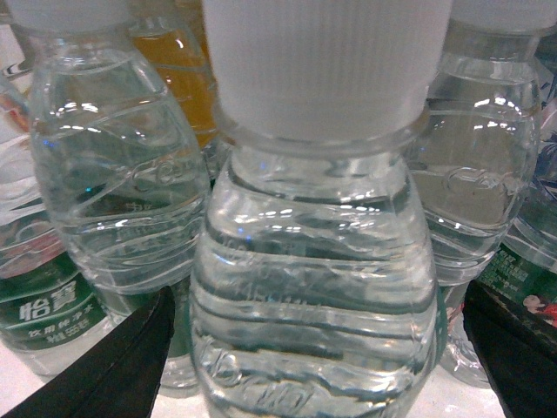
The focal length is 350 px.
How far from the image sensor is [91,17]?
0.10 metres

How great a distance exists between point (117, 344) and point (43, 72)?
0.09m

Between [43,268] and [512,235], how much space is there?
0.21 meters

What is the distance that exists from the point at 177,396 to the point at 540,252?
21.2 centimetres

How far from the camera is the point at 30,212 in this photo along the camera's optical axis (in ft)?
0.46

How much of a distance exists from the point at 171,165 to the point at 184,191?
1.1 cm

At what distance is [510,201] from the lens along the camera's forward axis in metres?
0.13

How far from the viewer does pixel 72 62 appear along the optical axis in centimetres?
10.6

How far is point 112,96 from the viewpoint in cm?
11.3

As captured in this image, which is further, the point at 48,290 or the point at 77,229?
the point at 48,290

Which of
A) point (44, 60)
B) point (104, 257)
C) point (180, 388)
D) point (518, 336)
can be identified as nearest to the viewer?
point (518, 336)

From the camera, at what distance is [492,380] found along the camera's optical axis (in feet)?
0.29

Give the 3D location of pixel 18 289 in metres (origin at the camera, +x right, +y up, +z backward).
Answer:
(-0.116, -0.031, -0.150)

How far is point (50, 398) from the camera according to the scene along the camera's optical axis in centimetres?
6.0

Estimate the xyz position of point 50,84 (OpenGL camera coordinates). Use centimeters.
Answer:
(-7.4, 4.2, -10.9)

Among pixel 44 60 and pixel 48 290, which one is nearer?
pixel 44 60

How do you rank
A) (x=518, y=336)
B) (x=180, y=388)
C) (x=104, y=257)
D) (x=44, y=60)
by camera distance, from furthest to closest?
(x=180, y=388)
(x=104, y=257)
(x=44, y=60)
(x=518, y=336)

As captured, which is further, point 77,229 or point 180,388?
point 180,388

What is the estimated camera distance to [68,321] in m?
0.17

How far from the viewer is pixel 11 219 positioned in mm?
137

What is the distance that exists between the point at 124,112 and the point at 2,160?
5.4 centimetres

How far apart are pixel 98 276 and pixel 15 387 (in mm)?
153

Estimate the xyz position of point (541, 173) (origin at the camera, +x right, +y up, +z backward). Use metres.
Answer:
(0.102, 0.018, -0.138)
